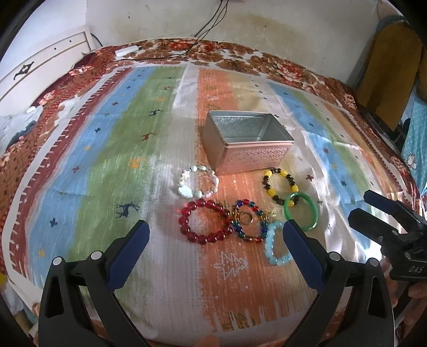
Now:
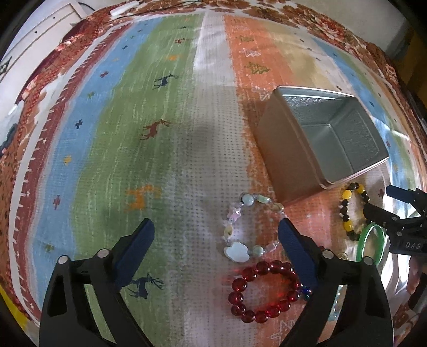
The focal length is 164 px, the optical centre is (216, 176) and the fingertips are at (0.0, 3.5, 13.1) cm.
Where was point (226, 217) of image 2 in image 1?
[181, 175]
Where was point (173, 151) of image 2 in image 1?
[156, 145]
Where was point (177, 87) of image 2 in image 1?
[162, 116]
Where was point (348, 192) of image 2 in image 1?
[269, 172]
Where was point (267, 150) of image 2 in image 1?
[207, 148]
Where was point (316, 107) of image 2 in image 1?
[242, 124]
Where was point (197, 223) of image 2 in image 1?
[164, 175]
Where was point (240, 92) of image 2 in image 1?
[198, 121]
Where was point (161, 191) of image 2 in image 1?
[148, 161]
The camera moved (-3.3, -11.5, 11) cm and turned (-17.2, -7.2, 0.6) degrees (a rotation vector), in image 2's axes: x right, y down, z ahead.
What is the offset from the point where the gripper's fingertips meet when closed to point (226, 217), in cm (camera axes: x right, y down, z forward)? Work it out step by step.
Match in image 1: (181, 175)
Lens distortion: small
Without the rotation = (181, 175) rotated by (17.2, 7.2, -0.6) degrees = (201, 125)
Parallax in y = 125 − 217 = -92 px
Pixels from centre = 125 − 176 = -51 px
Depth = (focal length × move down − pixels from centre × move ahead) / parallax = (164 × (-11.5) − (-51) × 11) / (-92) = (-1886 − (-561)) / (-92) = -1325 / (-92) = 14.4 cm
Right of the camera = (x − centre x) × depth / focal length = (226 − 216) × 14.4 / 164 = 0.9 cm
Down from the camera = (y − centre y) × depth / focal length = (217 − 176) × 14.4 / 164 = 3.6 cm
From the fingertips = (right, down, depth) − fingertips = (0.9, 3.6, 14.4) − (0.0, 3.5, 13.1) = (0.9, 0.1, 1.3) cm
Between the fingers? maybe
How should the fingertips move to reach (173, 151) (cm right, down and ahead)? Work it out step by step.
Match in image 1: (156, 145)
Lens distortion: small
Without the rotation = (156, 145) rotated by (17.2, 7.2, -0.6) degrees = (173, 92)
Parallax in y = 92 − 151 = -59 px
Pixels from centre = 92 − 176 = -84 px
Depth = (focal length × move down − pixels from centre × move ahead) / parallax = (164 × (-11.5) − (-84) × 11) / (-59) = (-1886 − (-924)) / (-59) = -962 / (-59) = 16.3 cm
Right of the camera = (x − centre x) × depth / focal length = (173 − 216) × 16.3 / 164 = -4.3 cm
Down from the camera = (y − centre y) × depth / focal length = (151 − 176) × 16.3 / 164 = -2.5 cm
From the fingertips = (right, down, depth) − fingertips = (-4.3, -2.5, 16.3) − (0.0, 3.5, 13.1) = (-4.3, -6.0, 3.2) cm
Between the fingers? no
